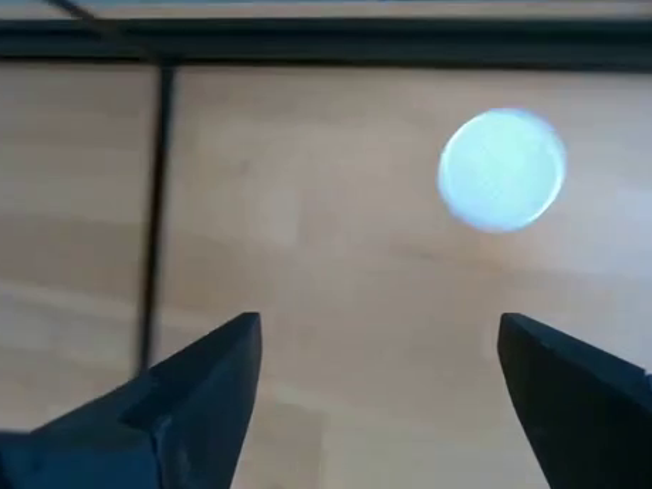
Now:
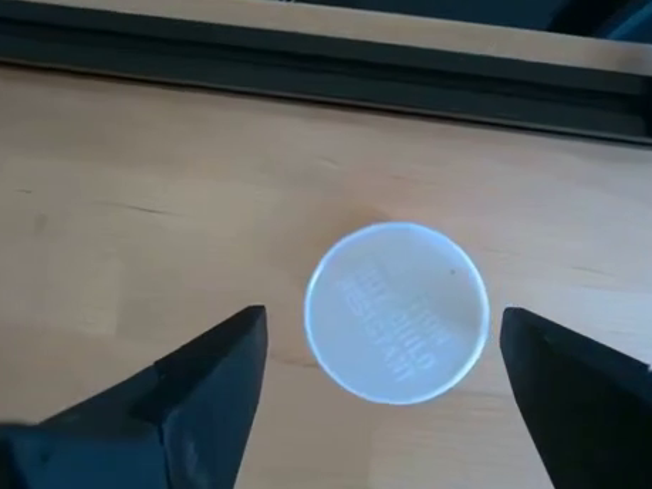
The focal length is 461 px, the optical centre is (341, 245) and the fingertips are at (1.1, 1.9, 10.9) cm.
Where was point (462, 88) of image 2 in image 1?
[543, 42]
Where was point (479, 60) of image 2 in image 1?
[554, 20]
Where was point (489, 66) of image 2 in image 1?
[563, 24]
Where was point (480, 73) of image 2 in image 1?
[556, 29]
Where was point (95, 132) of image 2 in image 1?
[286, 103]
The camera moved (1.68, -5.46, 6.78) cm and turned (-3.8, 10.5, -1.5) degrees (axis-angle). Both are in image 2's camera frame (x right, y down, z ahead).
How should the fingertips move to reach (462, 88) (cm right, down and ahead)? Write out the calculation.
In image 1: (543, 42)
Lens distortion: small
Without the rotation = (543, 42) rotated by (3.8, -10.5, 1.5) degrees = (459, 22)
Disparity in y = 22 - 88 = -66 px
Pixels from centre = 22 - 245 = -223 px
Depth = (focal length * move down - pixels from centre * move ahead) / disparity = (461 * (-5.46) - (-223) * 6.78) / (-66) = (-2517.06 - (-1511.94)) / (-66) = -1005.12 / (-66) = 15.2 cm
Right of the camera = (x - centre x) * depth / focal length = (462 - 341) * 15.2 / 461 = 4.0 cm
Down from the camera = (y - centre y) * depth / focal length = (88 - 245) * 15.2 / 461 = -5.2 cm
From the fingertips = (right, down, depth) - fingertips = (4.0, -5.2, 15.2) - (1.1, 1.9, 10.9) = (2.9, -7.1, 4.3) cm
Between the fingers? no
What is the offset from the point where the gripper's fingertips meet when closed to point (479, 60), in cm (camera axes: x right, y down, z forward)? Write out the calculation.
In image 1: (554, 20)
Lens distortion: small
Without the rotation = (554, 20) rotated by (3.8, -10.5, 1.5) degrees = (470, 2)
Disparity in y = 2 - 60 = -58 px
Pixels from centre = 2 - 245 = -243 px
Depth = (focal length * move down - pixels from centre * move ahead) / disparity = (461 * (-5.46) - (-243) * 6.78) / (-58) = (-2517.06 - (-1647.54)) / (-58) = -869.52 / (-58) = 15.0 cm
Right of the camera = (x - centre x) * depth / focal length = (479 - 341) * 15.0 / 461 = 4.5 cm
Down from the camera = (y - centre y) * depth / focal length = (60 - 245) * 15.0 / 461 = -6.0 cm
From the fingertips = (right, down, depth) - fingertips = (4.5, -6.0, 15.0) - (1.1, 1.9, 10.9) = (3.4, -7.9, 4.1) cm
Between the fingers? no
